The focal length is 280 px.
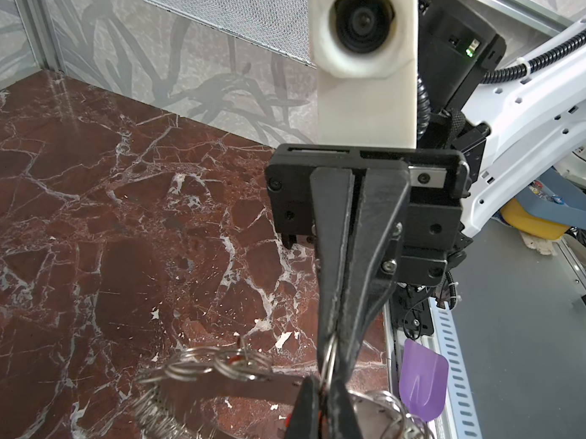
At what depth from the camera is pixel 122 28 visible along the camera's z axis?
621 mm

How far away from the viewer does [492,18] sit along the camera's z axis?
48.7 cm

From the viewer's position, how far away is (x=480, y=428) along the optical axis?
34.9 cm

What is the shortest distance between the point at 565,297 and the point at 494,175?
1.541 ft

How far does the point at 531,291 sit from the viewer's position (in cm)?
54.9

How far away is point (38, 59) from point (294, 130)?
0.530m

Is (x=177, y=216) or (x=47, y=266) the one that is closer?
(x=47, y=266)

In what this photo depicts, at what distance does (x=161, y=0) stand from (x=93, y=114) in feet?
0.766

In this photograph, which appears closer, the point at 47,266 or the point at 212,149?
the point at 47,266

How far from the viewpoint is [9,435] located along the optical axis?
0.892 ft

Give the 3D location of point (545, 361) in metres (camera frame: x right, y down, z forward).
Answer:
(0.441, 0.231, 0.442)

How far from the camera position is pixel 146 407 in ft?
0.985

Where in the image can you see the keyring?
(254, 386)

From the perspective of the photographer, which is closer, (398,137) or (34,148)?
(398,137)

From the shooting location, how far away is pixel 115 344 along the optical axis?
33.4 cm

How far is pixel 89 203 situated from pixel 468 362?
0.609 metres

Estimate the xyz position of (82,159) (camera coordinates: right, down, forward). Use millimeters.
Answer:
(-329, -88, 498)

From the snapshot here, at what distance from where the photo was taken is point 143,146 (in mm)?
555
